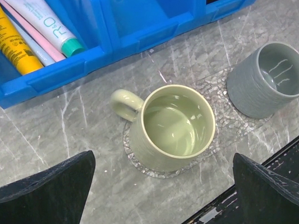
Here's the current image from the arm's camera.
* **the yellow tube seen at (0, 32) sideways distance from gripper:** left 225 millimetres
* **measured fingertip distance to the thin pink toothbrush seen at (44, 42):** 301 millimetres
* **gripper approach offset of the yellow tube seen at (0, 32):** 218 millimetres
